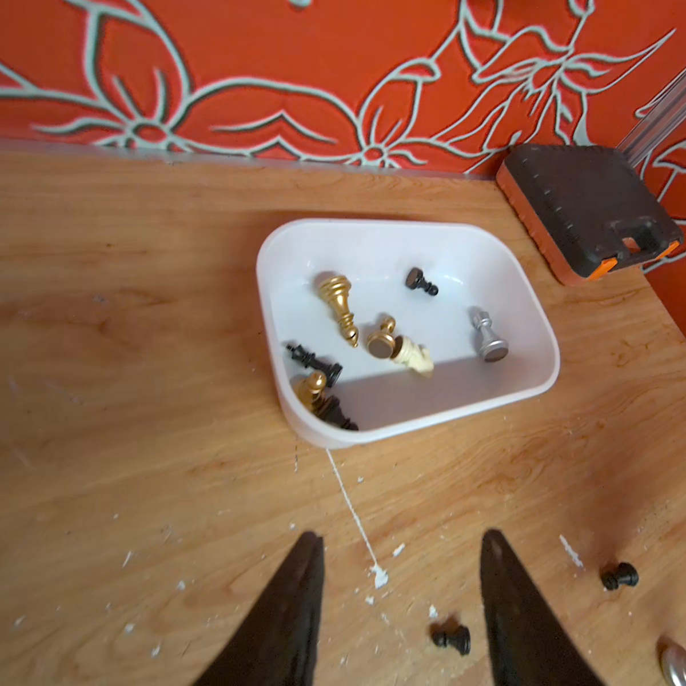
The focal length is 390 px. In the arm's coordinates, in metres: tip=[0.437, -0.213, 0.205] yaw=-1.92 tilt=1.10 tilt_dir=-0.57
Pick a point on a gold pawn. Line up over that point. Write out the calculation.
Gold pawn: pixel (382, 342)
Where the gripper would land: (282, 583)
Error right in the picture ≈ 0.051 m
Error up in the picture ≈ 0.160 m
Picture right, in the arm's axes = (cos(yaw), sin(yaw)) = (cos(-1.92), sin(-1.92)) = (-0.342, -0.940)
Picture up, in the arm's axes = (-sin(yaw), cos(yaw)) = (0.940, -0.342)
Move = error right * picture right + error up * picture up = 0.051 * (-0.342, -0.940) + 0.160 * (0.940, -0.342) = (0.133, -0.103) m
New position = tip + move = (0.437, -0.213) + (0.133, -0.103) = (0.570, -0.316) m
Distance to move = sqrt(0.133^2 + (-0.103)^2) = 0.168 m
Lined up already (within 0.02 m)? 0.168 >= 0.02, so no
